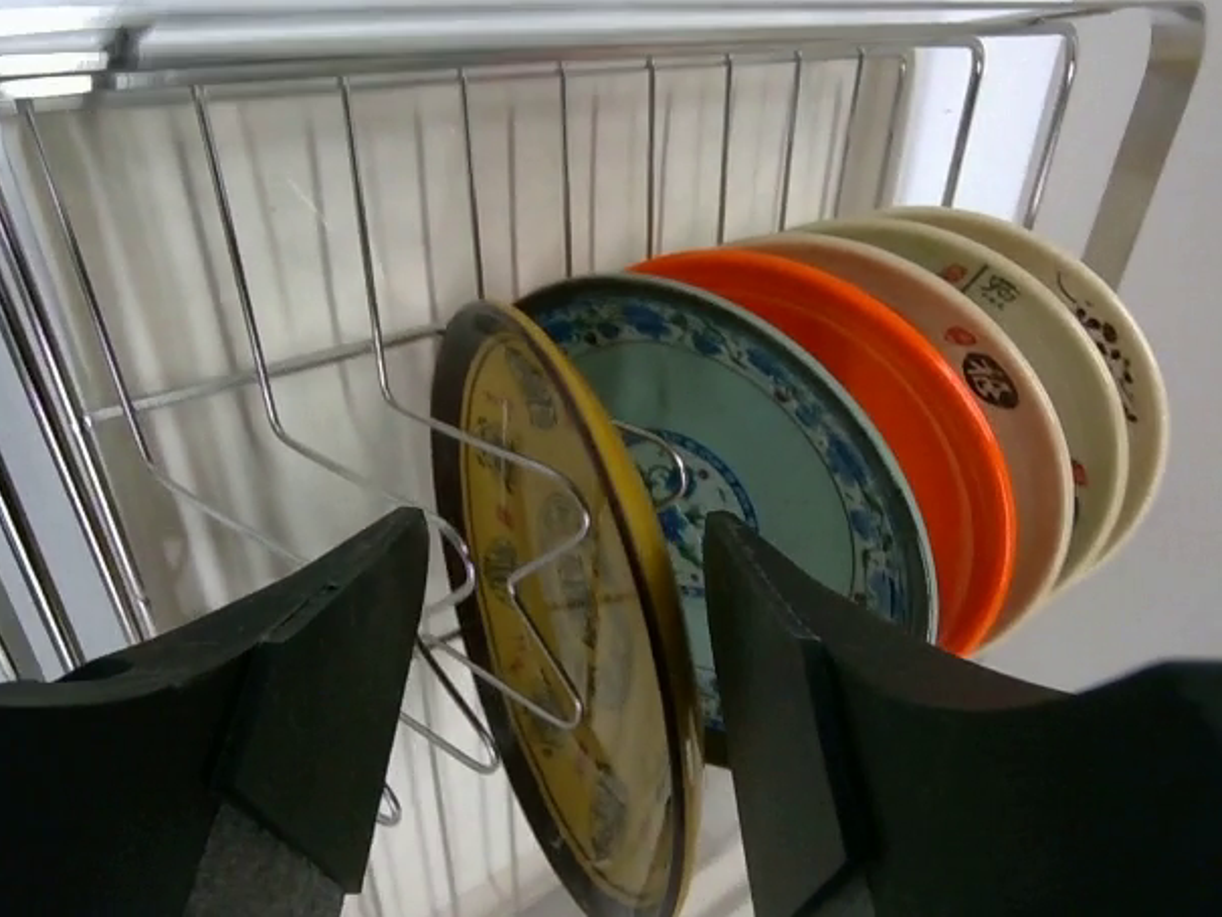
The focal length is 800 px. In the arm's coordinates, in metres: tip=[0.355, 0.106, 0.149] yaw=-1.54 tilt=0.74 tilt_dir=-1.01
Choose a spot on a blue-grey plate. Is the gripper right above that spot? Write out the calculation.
Blue-grey plate: pixel (778, 451)
Going straight down, the gripper lands at: (325, 334)
Gap right in the image: about 0.066 m
Gap up in the image: about -0.009 m
Image right, in the arm's axes = (cos(yaw), sin(yaw)) = (cos(-1.54), sin(-1.54)) = (0.031, -1.000)
Image up, in the arm's axes = (-sin(yaw), cos(yaw)) = (1.000, 0.031)
Move = gap right * image right + gap up * image up = 0.066 * (0.031, -1.000) + (-0.009) * (1.000, 0.031) = (-0.007, -0.066) m
Target = tip + move = (0.355, 0.106) + (-0.007, -0.066) = (0.348, 0.040) m
Distance to move = sqrt((-0.007)^2 + (-0.066)^2) = 0.066 m
Lined up (within 0.02 m)? 0.066 >= 0.02, so no
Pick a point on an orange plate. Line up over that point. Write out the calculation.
Orange plate: pixel (920, 411)
Going straight down, the gripper lands at: (325, 334)
Gap right in the image: about 0.099 m
Gap up in the image: about -0.003 m
Image right, in the arm's axes = (cos(yaw), sin(yaw)) = (cos(-1.54), sin(-1.54)) = (0.031, -1.000)
Image up, in the arm's axes = (-sin(yaw), cos(yaw)) = (1.000, 0.031)
Move = gap right * image right + gap up * image up = 0.099 * (0.031, -1.000) + (-0.003) * (1.000, 0.031) = (0.000, -0.099) m
Target = tip + move = (0.355, 0.106) + (0.000, -0.099) = (0.355, 0.007) m
Distance to move = sqrt(0.000^2 + (-0.099)^2) = 0.099 m
Lined up before moving (within 0.02 m)? 0.099 >= 0.02, so no
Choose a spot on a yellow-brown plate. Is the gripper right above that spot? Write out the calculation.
Yellow-brown plate: pixel (556, 635)
Going straight down, the gripper lands at: (325, 334)
Gap right in the image: about 0.013 m
Gap up in the image: about -0.053 m
Image right, in the arm's axes = (cos(yaw), sin(yaw)) = (cos(-1.54), sin(-1.54)) = (0.031, -1.000)
Image up, in the arm's axes = (-sin(yaw), cos(yaw)) = (1.000, 0.031)
Move = gap right * image right + gap up * image up = 0.013 * (0.031, -1.000) + (-0.053) * (1.000, 0.031) = (-0.053, -0.015) m
Target = tip + move = (0.355, 0.106) + (-0.053, -0.015) = (0.302, 0.091) m
Distance to move = sqrt((-0.053)^2 + (-0.015)^2) = 0.055 m
Lined up (within 0.02 m)? 0.055 >= 0.02, so no
